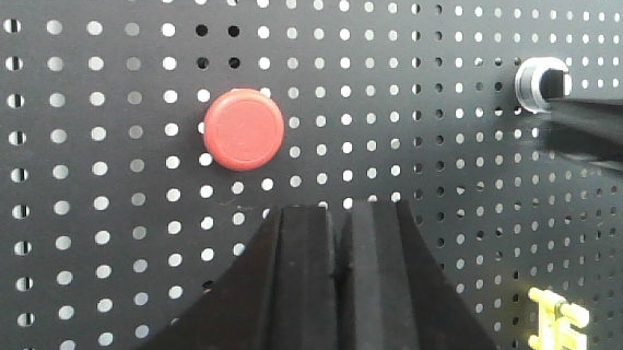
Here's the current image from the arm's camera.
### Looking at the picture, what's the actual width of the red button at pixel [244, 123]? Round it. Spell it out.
Four centimetres

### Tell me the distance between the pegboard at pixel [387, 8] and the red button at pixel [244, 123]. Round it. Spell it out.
Eleven centimetres

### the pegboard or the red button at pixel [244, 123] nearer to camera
The red button

